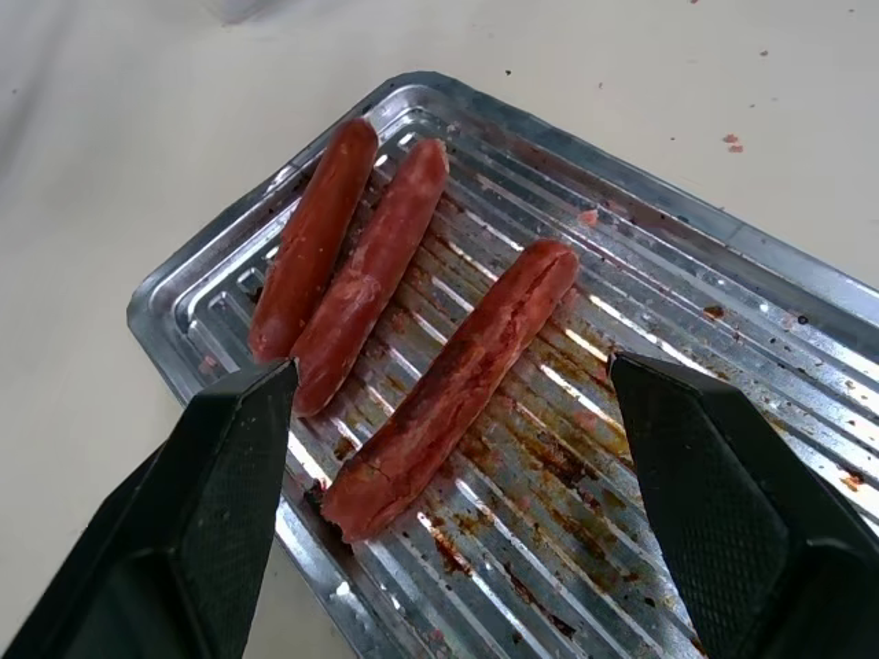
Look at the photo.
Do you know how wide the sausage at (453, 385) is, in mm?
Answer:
15 millimeters.
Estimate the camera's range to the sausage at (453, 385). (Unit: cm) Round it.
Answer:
13 centimeters.
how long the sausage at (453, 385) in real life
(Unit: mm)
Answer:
88 millimeters.
